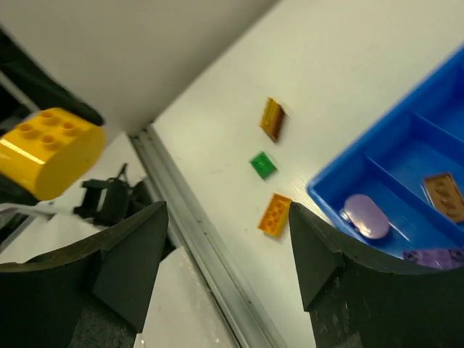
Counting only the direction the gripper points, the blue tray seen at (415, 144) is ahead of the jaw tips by 210 millimeters.
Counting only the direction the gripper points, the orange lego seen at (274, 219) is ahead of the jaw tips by 149 millimeters.
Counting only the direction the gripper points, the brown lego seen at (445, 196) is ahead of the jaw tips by 124 millimeters.
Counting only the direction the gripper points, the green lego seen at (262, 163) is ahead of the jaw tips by 252 millimeters.
